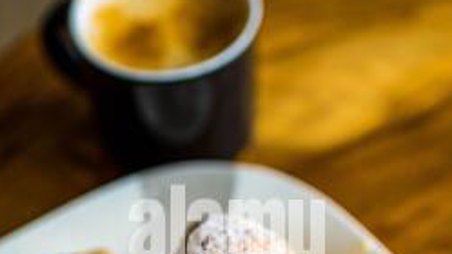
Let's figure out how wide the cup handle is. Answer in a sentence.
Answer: The span of the cup handle from edge to edge is 10 mm.
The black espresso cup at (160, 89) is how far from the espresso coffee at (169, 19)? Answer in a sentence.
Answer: The real-world distance between the espresso coffee at (169, 19) and the black espresso cup at (160, 89) is approximately 44 mm.
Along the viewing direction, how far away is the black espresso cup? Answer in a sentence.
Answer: The black espresso cup appears at a camera distance of 579 mm.
